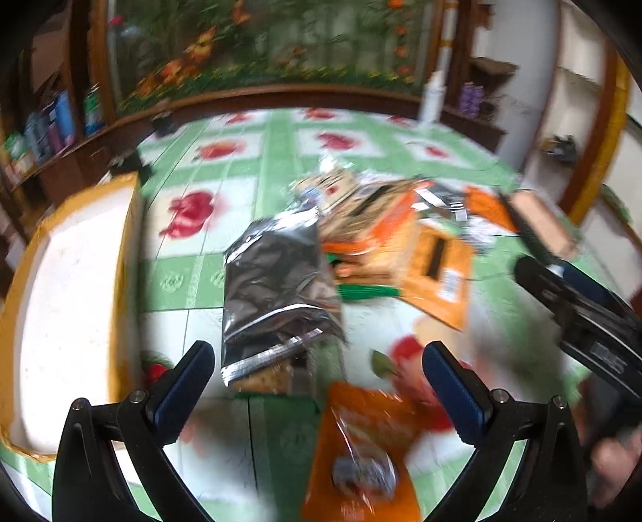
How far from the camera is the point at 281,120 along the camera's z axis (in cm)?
47.7

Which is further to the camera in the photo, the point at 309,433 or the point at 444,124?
the point at 444,124

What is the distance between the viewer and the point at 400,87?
1.068 meters

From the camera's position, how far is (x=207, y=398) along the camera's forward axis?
0.128m

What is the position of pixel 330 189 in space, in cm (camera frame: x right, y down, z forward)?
(1.0, -7.5, 22.0)

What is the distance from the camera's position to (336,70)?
3.258 feet

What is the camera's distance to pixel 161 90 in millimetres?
815

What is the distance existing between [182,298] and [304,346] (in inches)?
4.60

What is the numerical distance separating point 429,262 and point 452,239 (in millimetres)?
48

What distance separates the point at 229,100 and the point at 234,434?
130.8 centimetres

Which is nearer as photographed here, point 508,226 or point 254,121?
point 508,226

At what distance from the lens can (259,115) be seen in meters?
0.508

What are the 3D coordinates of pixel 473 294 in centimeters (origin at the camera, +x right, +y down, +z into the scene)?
(14.1, 2.3, 19.3)

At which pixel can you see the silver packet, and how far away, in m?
(277,281), 0.128 m

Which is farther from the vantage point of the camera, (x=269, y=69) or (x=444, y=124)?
(x=444, y=124)

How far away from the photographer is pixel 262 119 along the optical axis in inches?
19.11

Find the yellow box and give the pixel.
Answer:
(72, 281)

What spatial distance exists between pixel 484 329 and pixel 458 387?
0.436 feet

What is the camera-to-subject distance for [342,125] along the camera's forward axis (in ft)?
1.544
